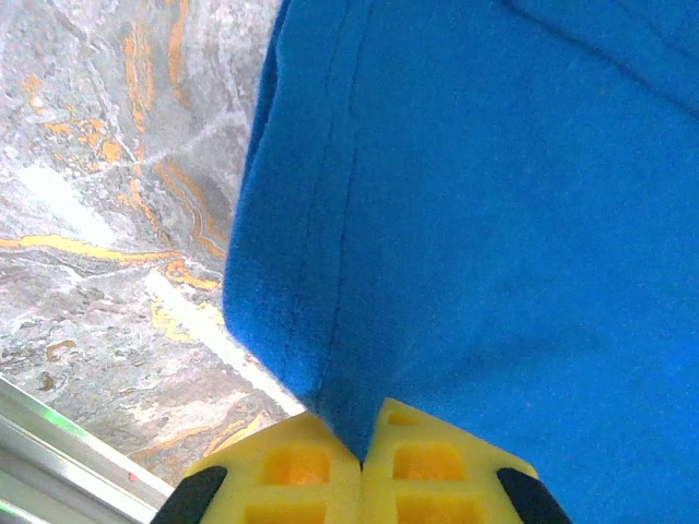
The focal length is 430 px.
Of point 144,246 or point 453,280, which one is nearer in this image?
point 144,246

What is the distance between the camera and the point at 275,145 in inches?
4.36

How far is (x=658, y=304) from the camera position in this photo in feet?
0.589

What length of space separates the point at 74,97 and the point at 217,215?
0.046 m

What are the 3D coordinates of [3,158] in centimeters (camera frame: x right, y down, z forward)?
(-9.1, -2.7, 10.9)

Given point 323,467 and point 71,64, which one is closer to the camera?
point 323,467

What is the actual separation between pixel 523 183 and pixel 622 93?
48 mm

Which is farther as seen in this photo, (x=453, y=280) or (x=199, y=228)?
(x=453, y=280)

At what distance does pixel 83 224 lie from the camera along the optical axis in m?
0.119

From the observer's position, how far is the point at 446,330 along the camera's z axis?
0.150 meters

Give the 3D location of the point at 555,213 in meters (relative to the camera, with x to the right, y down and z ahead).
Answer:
(0.073, -0.018, 0.154)

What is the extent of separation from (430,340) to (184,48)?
11.5cm

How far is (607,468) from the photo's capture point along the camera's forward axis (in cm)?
19.9

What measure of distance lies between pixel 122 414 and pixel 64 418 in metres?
0.019

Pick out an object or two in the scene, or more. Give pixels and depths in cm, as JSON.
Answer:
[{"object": "royal blue t-shirt", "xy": [492, 218], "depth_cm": 14.8}]

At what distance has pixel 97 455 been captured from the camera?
162 mm

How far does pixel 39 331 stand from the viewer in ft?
0.416

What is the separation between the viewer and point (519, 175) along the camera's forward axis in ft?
0.480
